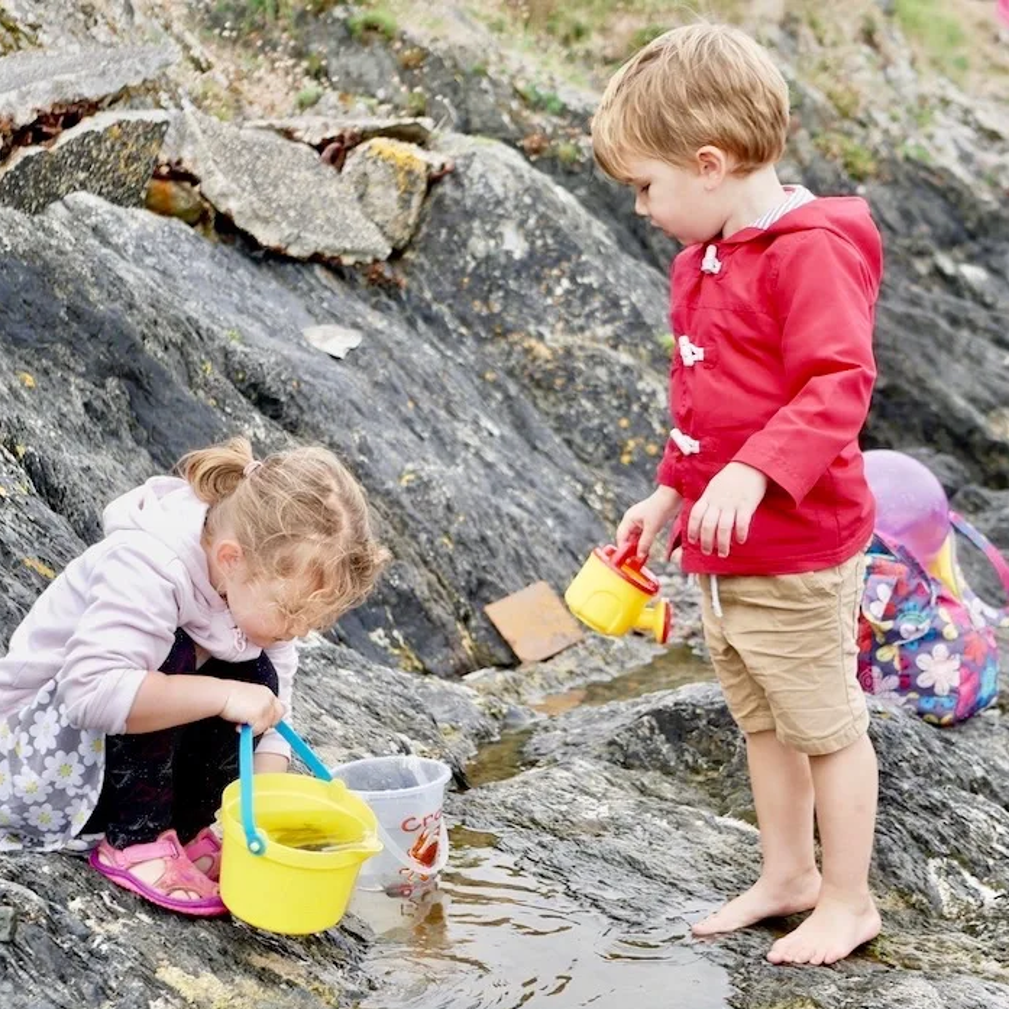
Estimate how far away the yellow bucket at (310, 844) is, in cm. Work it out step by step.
Edge pixels: (221, 849), (381, 849)
True size ≈ 28.8 cm
Apparent size = 381 − 221 = 160 px
Focal length ≈ 1550 px
Distance from the camera = focal length × true size / apparent size = 1550 × 28.8 / 160 = 279.0 cm
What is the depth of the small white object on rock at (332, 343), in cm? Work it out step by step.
Edge pixels: (302, 329), (361, 343)
True size ≈ 26.5 cm
Apparent size = √((361 − 302)² + (343 − 329)²) = 61 px
Distance from the camera = focal length × true size / apparent size = 1550 × 26.5 / 61 = 673.4 cm
